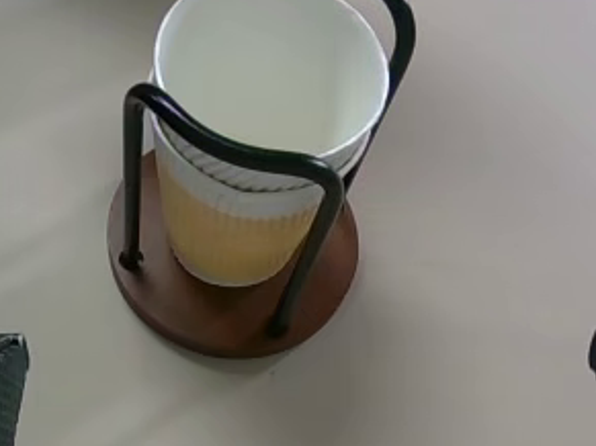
Query: How far back from the lens is pixel (175, 230)? I need it in cm.
Result: Roughly 29.2 cm.
Query: Pixel (377, 107): more than 19 cm from the lens or not?
Result: yep
Query: distance camera pixel (185, 50)
I need it in cm.
Result: The camera is 25.7 cm from pixel (185, 50).
Query: Which sits further from the lens, pixel (211, 377) or pixel (187, 15)?
Result: Pixel (211, 377) lies farther out.
